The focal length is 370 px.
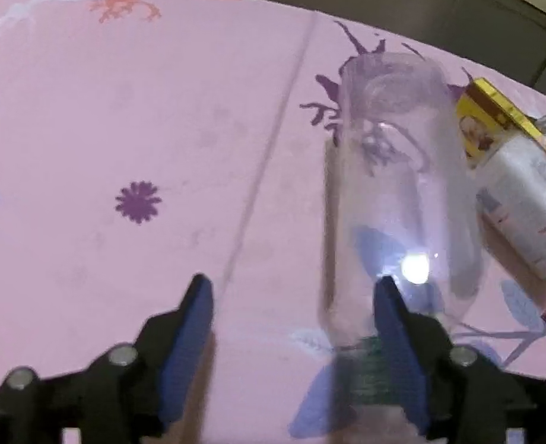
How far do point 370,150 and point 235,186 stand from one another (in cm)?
7.6

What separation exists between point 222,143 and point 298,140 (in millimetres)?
49

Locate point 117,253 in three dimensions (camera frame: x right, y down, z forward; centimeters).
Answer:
(-7.6, 1.6, 16.8)

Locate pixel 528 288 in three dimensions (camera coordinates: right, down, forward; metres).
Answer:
(0.171, 0.048, 0.200)

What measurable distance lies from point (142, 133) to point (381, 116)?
0.142 m

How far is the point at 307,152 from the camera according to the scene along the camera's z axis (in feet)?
0.746

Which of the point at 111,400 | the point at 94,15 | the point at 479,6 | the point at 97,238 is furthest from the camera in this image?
the point at 479,6

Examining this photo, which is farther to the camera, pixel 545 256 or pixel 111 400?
pixel 545 256

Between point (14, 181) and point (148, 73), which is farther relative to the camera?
point (148, 73)

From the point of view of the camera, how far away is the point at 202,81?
0.251m

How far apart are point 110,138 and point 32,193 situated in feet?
0.195

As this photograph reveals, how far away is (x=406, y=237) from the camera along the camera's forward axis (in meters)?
0.153

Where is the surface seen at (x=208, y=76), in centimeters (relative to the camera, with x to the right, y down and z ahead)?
(-5.0, -10.8, 25.6)

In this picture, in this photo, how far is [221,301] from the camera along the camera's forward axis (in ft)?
0.544

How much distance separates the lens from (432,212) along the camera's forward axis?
0.154 meters

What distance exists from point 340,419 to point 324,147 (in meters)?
0.164

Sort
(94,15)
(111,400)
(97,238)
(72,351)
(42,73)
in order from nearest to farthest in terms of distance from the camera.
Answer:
(111,400), (72,351), (97,238), (42,73), (94,15)

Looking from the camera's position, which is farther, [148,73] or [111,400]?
[148,73]

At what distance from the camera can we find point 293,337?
163mm

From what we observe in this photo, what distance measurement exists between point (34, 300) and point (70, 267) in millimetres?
26

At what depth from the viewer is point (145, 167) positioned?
19.9cm

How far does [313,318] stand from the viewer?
0.555 feet

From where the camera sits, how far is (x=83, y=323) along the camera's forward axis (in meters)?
0.147
